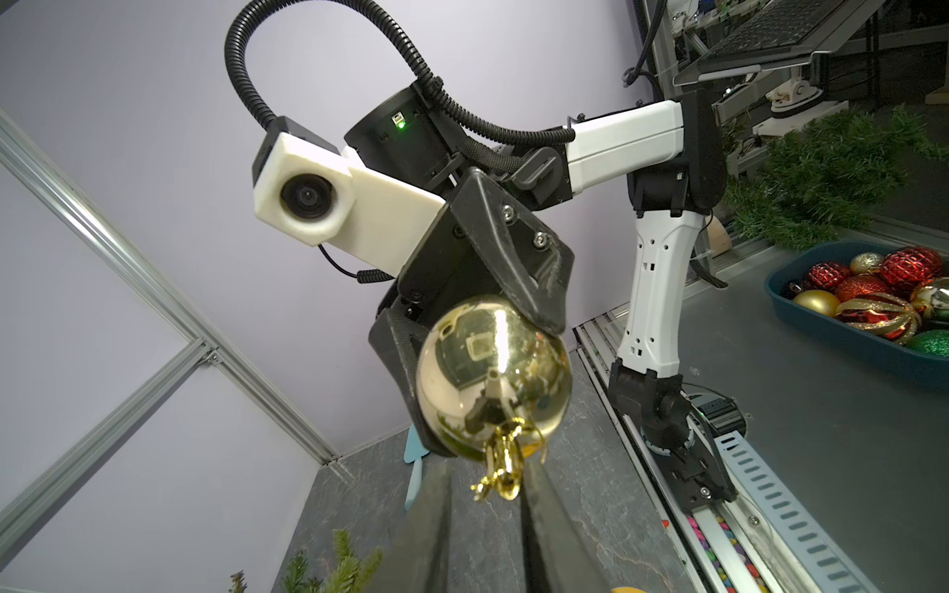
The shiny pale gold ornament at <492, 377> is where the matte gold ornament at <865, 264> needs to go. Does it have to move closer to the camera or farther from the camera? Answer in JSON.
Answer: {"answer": "closer"}
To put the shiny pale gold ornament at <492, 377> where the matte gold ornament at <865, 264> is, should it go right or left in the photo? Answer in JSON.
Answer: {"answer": "right"}
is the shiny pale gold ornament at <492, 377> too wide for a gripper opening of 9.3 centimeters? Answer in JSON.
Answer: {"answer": false}
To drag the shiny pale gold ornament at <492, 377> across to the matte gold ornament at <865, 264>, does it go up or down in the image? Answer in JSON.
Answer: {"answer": "up"}
